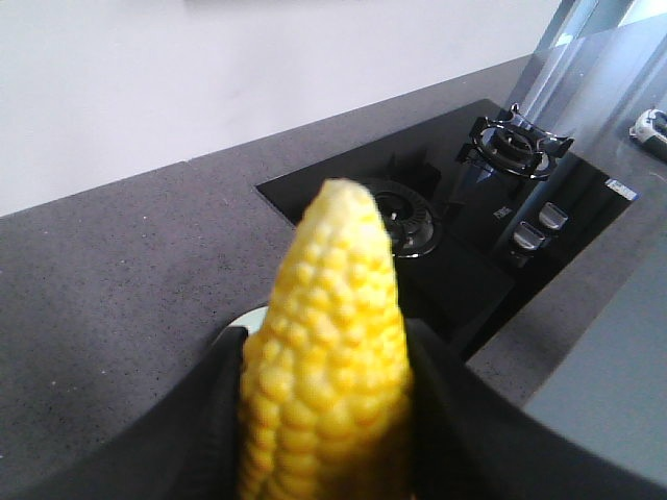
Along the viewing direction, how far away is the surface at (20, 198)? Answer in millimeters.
approx. 666mm
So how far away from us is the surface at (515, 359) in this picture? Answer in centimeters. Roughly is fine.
approx. 69cm
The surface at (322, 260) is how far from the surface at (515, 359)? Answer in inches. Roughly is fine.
approx. 27in
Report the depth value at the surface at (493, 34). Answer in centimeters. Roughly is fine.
approx. 134cm
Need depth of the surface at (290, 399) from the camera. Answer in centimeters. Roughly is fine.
approx. 9cm
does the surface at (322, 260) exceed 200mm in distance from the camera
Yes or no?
no
